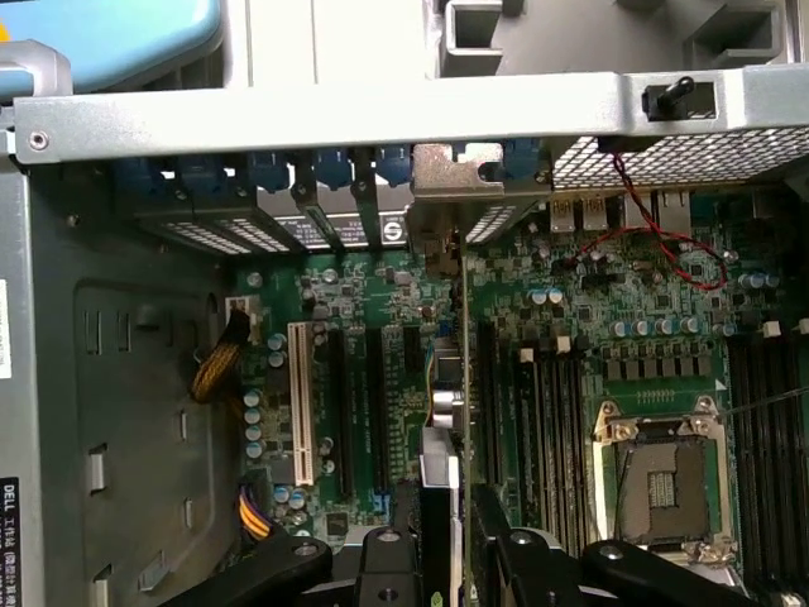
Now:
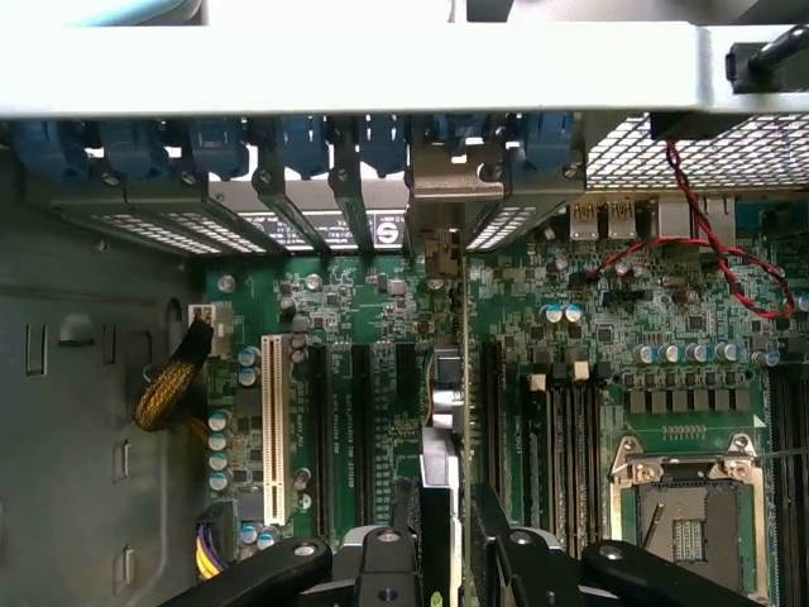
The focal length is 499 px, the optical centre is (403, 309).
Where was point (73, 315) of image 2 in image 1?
[145, 305]
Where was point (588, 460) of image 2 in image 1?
[573, 423]
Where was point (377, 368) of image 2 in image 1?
[387, 349]
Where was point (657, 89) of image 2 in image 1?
[591, 119]
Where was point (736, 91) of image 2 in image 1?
[650, 120]
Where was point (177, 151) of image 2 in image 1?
[232, 171]
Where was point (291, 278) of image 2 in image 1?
[310, 273]
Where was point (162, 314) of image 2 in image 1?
[204, 306]
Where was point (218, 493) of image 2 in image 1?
[253, 461]
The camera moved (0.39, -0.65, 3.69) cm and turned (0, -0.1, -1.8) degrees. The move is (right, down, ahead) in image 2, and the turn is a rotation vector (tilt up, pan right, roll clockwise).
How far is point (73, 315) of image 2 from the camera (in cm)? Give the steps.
Match in image 1: (145, 305)
Lens distortion: small
Without the rotation = (145, 305) rotated by (0, 0.1, 1.8) degrees = (146, 297)
Shift in x = 146 - 73 = 73 px
Pixels from centre = 146 - 403 = -257 px
Depth = (focal length × move right - pixels from centre × move ahead) / shift = (499 × 0.39 - (-257) × 3.69) / 73 = (194.61 - (-948.33)) / 73 = 1142.94 / 73 = 15.7 cm
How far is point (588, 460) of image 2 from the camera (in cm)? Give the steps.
Match in image 1: (573, 423)
Lens distortion: small
Without the rotation = (573, 423) rotated by (0, 0.1, 1.8) degrees = (570, 428)
Shift in y = 428 - 460 = -32 px
Pixels from centre = 428 - 309 = 119 px
Depth = (focal length × move down - pixels from centre × move ahead) / shift = (499 × (-0.65) - 119 × 3.69) / (-32) = (-324.35 - 439.11) / (-32) = -763.46 / (-32) = 23.9 cm
